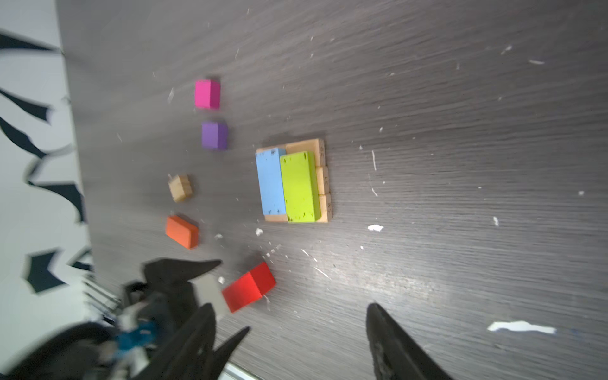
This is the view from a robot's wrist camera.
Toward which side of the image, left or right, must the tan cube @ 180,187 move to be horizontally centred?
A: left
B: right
B
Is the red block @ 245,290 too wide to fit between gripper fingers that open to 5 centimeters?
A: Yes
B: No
B
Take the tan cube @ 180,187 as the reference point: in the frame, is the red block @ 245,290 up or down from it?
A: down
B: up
A
